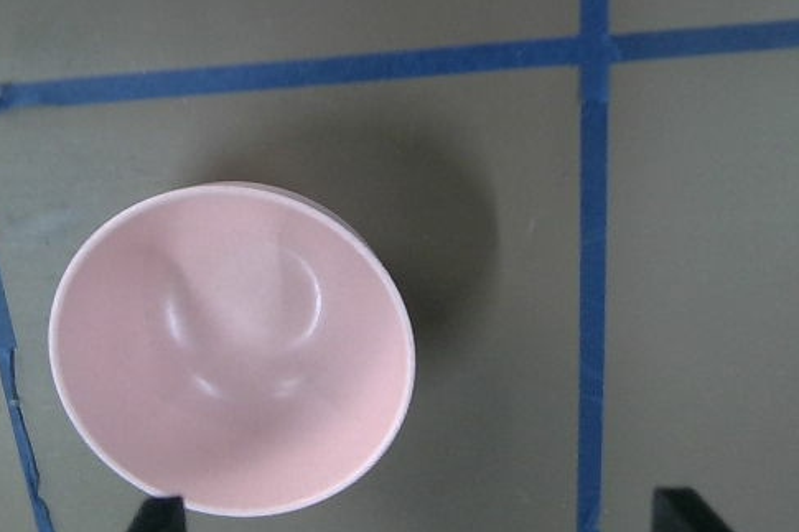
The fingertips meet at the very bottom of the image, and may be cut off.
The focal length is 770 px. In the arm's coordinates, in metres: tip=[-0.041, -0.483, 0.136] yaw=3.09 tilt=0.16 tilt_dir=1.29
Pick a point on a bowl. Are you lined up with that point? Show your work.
Bowl: pixel (231, 331)
Spot straight below the gripper: (406, 343)
Gap right in the image ≈ -0.068 m
Gap up in the image ≈ -0.016 m
Image right, in the arm's axes = (cos(yaw), sin(yaw)) = (cos(3.09), sin(3.09)) = (-0.999, 0.052)
Image up, in the arm's axes = (-sin(yaw), cos(yaw)) = (-0.052, -0.999)
Move = gap right × image right + gap up × image up = -0.068 × (-0.999, 0.052) + (-0.016) × (-0.052, -0.999) = (0.069, 0.012) m
Target = tip + move = (-0.041, -0.483) + (0.069, 0.012) = (0.028, -0.471) m
Length of the move = √(0.069² + 0.012²) = 0.070 m
Lined up (within 0.02 m)? 0.070 ≥ 0.02, so no
